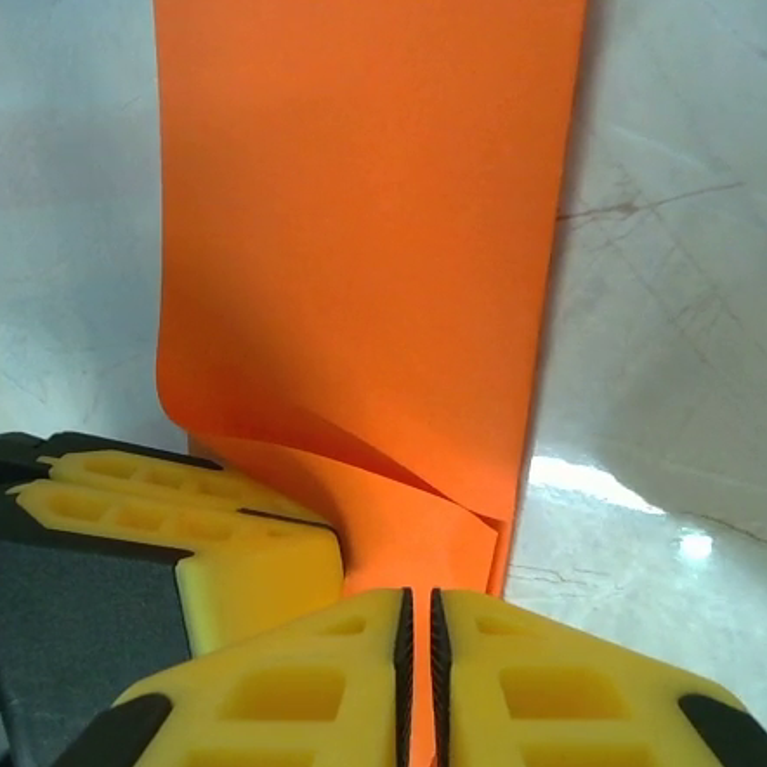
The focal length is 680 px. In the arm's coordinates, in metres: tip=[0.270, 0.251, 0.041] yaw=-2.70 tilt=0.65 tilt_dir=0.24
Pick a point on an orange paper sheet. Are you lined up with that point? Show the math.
Orange paper sheet: at (368, 99)
Spot straight below the gripper: (533, 521)
Offset right in the picture ≈ -0.033 m
Offset up in the picture ≈ 0.069 m
Picture right, in the arm's axes = (cos(yaw), sin(yaw)) = (cos(-2.70), sin(-2.70)) = (-0.904, -0.427)
Picture up, in the arm's axes = (-sin(yaw), cos(yaw)) = (0.427, -0.904)
Move = offset right × picture right + offset up × picture up = -0.033 × (-0.904, -0.427) + 0.069 × (0.427, -0.904) = (0.059, -0.048) m
Target = tip + move = (0.270, 0.251) + (0.059, -0.048) = (0.329, 0.203) m
Length of the move = √(0.059² + (-0.048)²) = 0.076 m
Lined up (within 0.02 m)? 0.076 ≥ 0.02, so no
